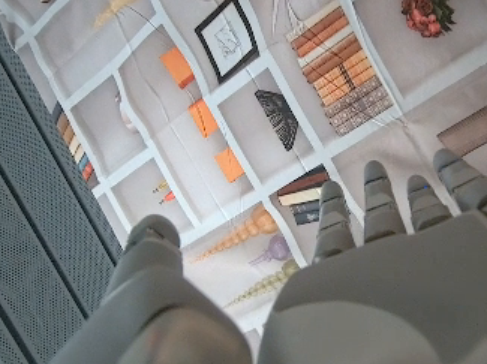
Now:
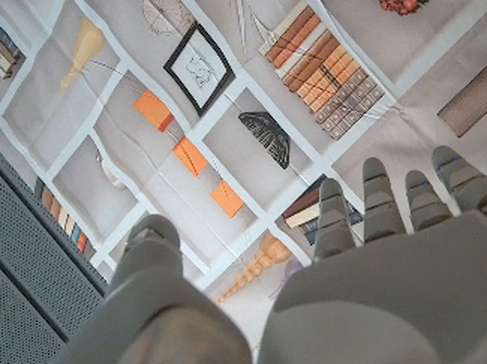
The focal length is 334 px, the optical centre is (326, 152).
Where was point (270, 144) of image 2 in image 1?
[279, 125]
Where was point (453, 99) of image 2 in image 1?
[454, 125]
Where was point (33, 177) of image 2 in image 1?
[53, 101]
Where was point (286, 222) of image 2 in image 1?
[279, 199]
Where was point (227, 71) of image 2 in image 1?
[252, 48]
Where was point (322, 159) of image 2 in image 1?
[324, 150]
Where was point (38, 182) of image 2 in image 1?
[57, 106]
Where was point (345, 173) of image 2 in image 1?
[342, 167]
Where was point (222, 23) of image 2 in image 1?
[257, 2]
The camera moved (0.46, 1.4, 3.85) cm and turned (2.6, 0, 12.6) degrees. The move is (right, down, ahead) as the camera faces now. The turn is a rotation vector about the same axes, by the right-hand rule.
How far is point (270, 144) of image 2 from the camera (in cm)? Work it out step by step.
In image 1: (279, 125)
Lens distortion: small
Corrected for the turn = (279, 125) rotated by (-2.6, 0, -12.6) degrees = (276, 151)
Shift in y = 151 - 144 = 7 px, too small to triangulate
Estimated depth ≈ 56.4 cm
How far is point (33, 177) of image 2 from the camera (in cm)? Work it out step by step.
In image 1: (53, 101)
Lens distortion: small
Corrected for the turn = (53, 101) rotated by (-2.6, 0, -12.6) degrees = (51, 177)
Shift in x = 51 - 33 = 18 px
Pixels from centre = 51 - 326 = -275 px
Depth = (focal length * move right - pixels from centre * move ahead) / shift = (334 * 0.46 - (-275) * 3.85) / 18 = (153.64 - (-1058.75)) / 18 = 1212.39 / 18 = 67.4 cm
